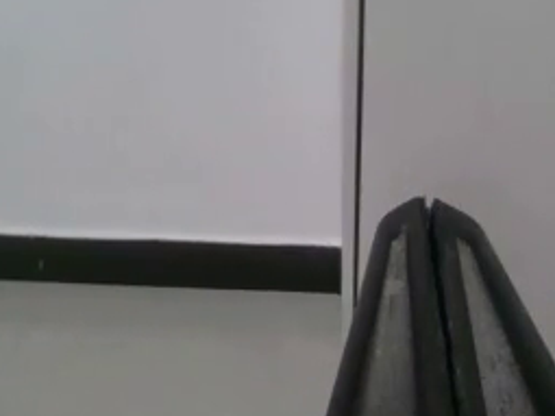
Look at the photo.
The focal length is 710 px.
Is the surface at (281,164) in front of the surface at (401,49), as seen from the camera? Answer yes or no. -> No.
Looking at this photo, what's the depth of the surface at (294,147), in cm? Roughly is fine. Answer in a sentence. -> It's 72 centimetres away.
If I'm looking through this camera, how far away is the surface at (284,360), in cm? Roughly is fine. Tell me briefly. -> 74 centimetres or so.
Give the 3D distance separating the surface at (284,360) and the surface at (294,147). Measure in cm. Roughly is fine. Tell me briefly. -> approx 22 centimetres
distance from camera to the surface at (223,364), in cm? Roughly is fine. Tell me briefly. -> 74 centimetres.
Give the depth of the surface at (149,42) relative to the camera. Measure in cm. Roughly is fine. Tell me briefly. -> 69 centimetres.
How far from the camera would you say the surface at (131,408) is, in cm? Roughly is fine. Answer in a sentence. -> It's 71 centimetres away.
